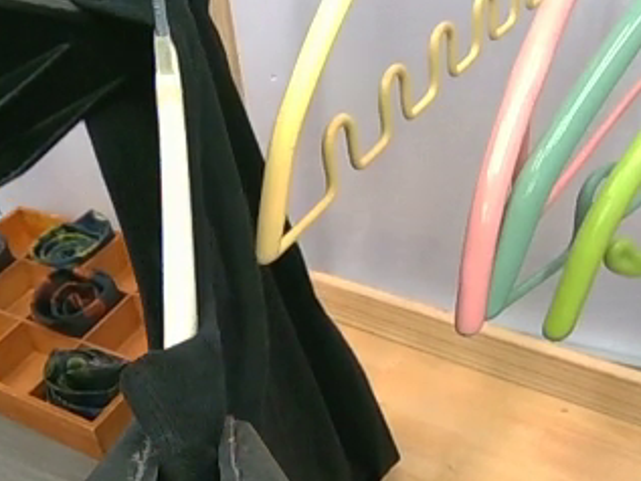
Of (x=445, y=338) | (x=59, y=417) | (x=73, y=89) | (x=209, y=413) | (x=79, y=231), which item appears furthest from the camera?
(x=79, y=231)

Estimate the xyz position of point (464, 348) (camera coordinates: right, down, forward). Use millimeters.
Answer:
(132, 102, 760)

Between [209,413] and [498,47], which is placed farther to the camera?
[498,47]

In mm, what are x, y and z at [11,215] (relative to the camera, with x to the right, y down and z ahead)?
(-390, -34, 970)

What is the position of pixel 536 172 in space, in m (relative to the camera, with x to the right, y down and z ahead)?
(0.072, -0.022, 0.286)

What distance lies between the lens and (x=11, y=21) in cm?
23.6

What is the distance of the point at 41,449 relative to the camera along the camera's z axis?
711 millimetres

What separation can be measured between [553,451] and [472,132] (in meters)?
0.284

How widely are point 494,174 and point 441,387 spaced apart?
493 mm

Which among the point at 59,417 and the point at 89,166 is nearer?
the point at 59,417

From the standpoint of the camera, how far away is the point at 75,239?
2.956ft

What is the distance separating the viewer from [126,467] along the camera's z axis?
0.353 feet

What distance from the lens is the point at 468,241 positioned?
29.0cm

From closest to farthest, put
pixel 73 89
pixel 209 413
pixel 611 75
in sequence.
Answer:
pixel 209 413 → pixel 73 89 → pixel 611 75

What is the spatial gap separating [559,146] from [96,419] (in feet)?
1.688

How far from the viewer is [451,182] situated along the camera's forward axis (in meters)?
0.778

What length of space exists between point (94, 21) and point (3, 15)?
0.100ft

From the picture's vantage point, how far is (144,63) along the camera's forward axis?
0.264 m

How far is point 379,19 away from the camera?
0.717m

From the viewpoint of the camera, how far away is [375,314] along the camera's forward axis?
0.797 metres

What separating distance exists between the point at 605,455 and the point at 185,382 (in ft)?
2.056

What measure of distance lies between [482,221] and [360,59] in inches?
19.04

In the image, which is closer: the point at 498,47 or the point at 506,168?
the point at 506,168
